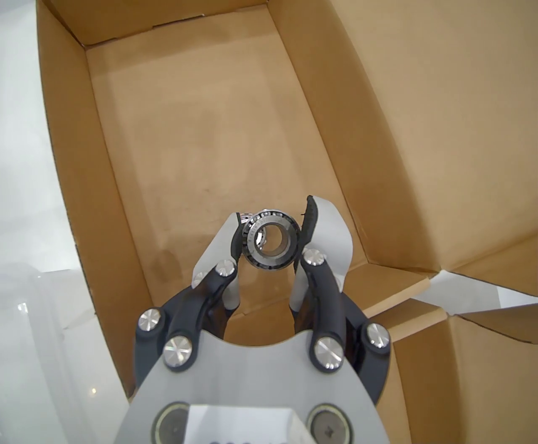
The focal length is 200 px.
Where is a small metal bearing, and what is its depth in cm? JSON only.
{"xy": [277, 259], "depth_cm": 12.0}
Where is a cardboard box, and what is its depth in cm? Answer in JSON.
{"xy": [395, 111], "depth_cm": 13.3}
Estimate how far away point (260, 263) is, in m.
0.120
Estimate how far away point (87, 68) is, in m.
0.180
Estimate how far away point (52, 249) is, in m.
0.169
